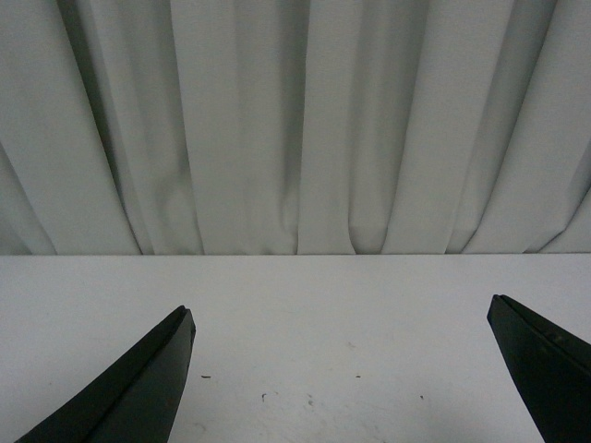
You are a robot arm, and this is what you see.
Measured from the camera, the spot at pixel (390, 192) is 50.6 centimetres away.
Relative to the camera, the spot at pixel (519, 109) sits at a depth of 44.7 centimetres.
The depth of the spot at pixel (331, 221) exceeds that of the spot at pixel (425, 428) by 18.9 centimetres.
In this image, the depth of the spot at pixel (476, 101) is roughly 41.3 centimetres.
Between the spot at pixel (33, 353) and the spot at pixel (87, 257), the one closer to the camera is the spot at pixel (33, 353).
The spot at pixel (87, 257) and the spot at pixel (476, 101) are 58.8 centimetres apart.
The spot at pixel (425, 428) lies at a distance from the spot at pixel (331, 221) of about 27.8 centimetres.
